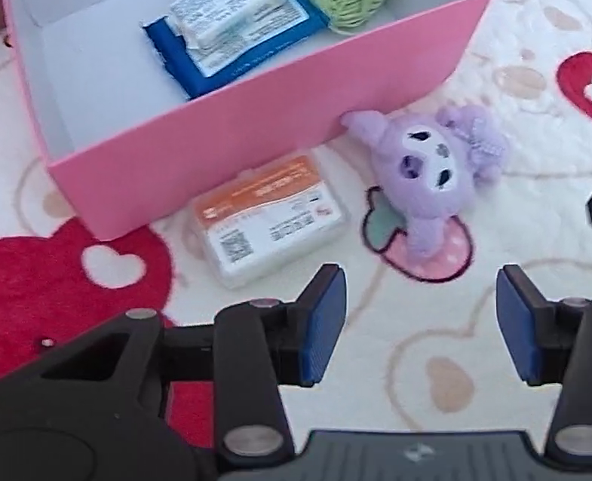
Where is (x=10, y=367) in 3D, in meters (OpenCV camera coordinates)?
(-0.185, 0.086, 0.322)

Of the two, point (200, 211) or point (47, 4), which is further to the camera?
point (47, 4)

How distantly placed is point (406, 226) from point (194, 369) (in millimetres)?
289

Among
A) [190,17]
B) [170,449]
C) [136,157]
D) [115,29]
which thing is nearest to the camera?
[170,449]

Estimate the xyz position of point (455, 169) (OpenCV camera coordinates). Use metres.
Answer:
(0.102, -0.045, 0.349)

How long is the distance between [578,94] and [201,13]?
308 mm

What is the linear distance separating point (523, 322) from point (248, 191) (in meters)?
0.25

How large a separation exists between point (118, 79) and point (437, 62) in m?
0.23

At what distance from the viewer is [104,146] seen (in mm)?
260

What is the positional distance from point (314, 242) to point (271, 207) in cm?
3.5

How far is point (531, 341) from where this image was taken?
102 millimetres

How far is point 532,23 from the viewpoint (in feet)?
1.43

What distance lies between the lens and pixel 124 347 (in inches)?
3.66

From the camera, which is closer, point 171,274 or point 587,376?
point 587,376

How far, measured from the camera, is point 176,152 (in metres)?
0.30

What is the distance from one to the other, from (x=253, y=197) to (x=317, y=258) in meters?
0.06

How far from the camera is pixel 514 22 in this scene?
0.44 meters

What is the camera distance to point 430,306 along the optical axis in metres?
0.35

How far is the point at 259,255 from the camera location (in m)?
0.34

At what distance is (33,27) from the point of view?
0.39 m

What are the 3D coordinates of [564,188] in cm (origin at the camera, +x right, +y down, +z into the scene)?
(19.7, -3.5, 38.2)

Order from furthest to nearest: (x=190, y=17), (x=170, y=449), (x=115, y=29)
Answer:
(x=115, y=29) → (x=190, y=17) → (x=170, y=449)

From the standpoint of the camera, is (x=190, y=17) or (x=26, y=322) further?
(x=190, y=17)
